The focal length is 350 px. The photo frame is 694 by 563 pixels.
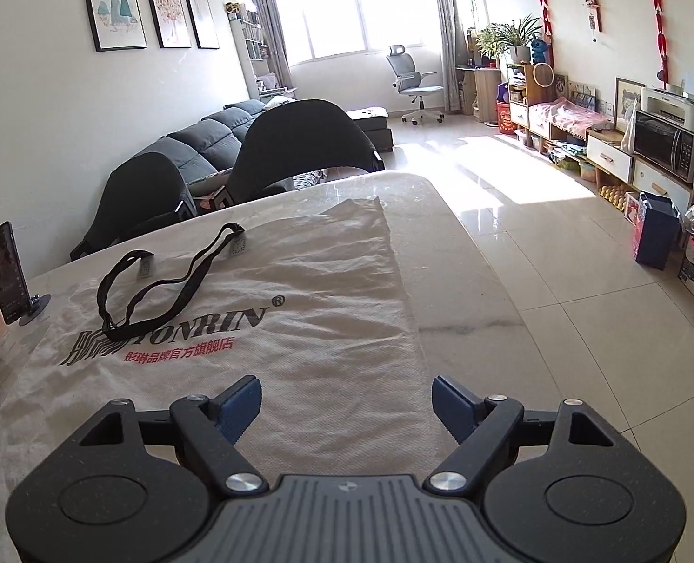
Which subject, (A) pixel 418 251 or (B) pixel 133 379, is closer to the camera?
(B) pixel 133 379

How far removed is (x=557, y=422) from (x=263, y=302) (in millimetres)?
261

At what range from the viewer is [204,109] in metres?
2.403

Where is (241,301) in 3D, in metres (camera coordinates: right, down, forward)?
(-0.096, 0.017, 0.308)

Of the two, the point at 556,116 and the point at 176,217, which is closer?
the point at 176,217

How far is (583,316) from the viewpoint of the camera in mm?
1135

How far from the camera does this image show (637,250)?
1266 millimetres

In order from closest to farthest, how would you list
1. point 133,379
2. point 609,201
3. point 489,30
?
1. point 133,379
2. point 609,201
3. point 489,30

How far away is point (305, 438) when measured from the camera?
0.602ft

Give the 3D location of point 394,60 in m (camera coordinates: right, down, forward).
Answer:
(0.620, -2.921, 3.887)

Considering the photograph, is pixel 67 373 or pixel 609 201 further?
pixel 609 201

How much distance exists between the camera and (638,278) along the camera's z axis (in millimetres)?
1210

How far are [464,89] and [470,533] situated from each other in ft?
16.864

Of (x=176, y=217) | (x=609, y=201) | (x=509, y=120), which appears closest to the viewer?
(x=176, y=217)

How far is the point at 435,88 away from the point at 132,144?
149.86 inches

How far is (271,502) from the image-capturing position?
0.155 feet

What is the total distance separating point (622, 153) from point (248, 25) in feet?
13.539

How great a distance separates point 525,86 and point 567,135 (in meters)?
0.669

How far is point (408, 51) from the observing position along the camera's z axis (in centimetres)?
409.8

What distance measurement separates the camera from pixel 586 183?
2054 mm

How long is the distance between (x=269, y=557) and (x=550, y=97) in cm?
344.2

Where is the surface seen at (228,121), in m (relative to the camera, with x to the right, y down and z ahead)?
(-0.917, -1.254, 2.399)

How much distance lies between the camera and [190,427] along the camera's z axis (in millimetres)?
73
